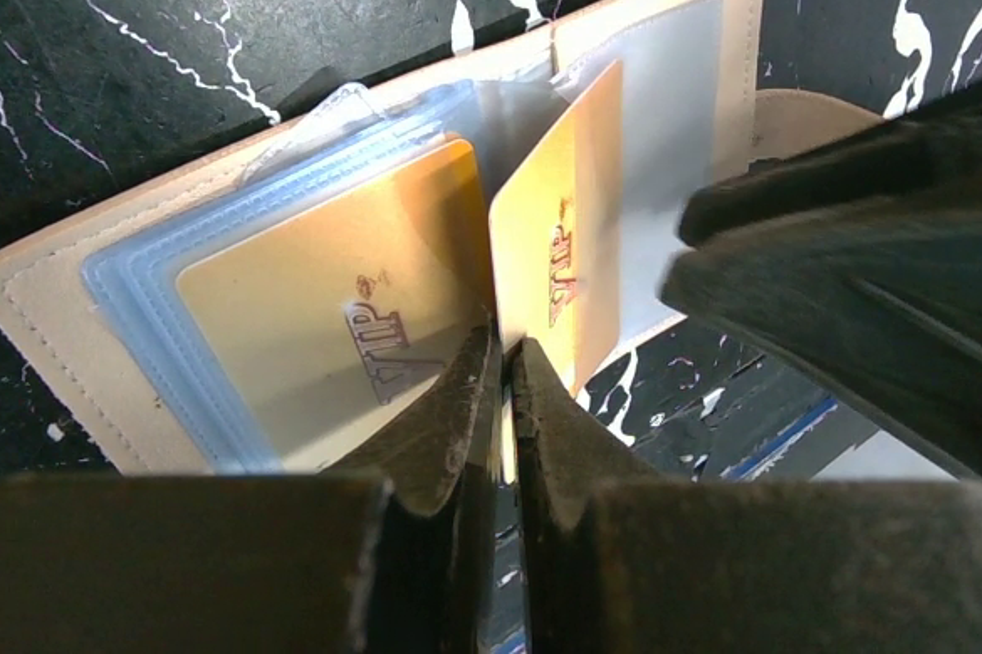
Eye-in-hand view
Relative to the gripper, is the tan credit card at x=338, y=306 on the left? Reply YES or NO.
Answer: YES
